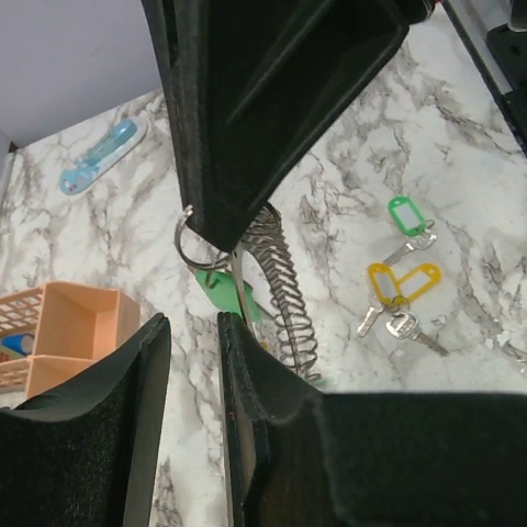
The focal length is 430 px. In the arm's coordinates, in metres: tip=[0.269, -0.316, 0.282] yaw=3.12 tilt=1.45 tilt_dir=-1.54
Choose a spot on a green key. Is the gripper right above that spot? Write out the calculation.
Green key: at (215, 293)
Going straight down, the gripper lands at: (341, 446)
Error right in the image ≈ 0.008 m (as if seen from straight overhead; perspective puts the point's pixel left of the landing spot)
Error up in the image ≈ 0.009 m
Image right, in the arm's axes = (cos(yaw), sin(yaw)) = (cos(3.12), sin(3.12)) = (-1.000, 0.022)
Image up, in the arm's axes = (-sin(yaw), cos(yaw)) = (-0.022, -1.000)
Move = error right * image right + error up * image up = 0.008 * (-1.000, 0.022) + 0.009 * (-0.022, -1.000) = (-0.008, -0.009) m
New position = tip + move = (0.269, -0.316) + (-0.008, -0.009) = (0.261, -0.325) m
Length of the move = sqrt((-0.008)^2 + (-0.009)^2) = 0.012 m
Lined up (within 0.02 m)? 0.012 < 0.02, so yes
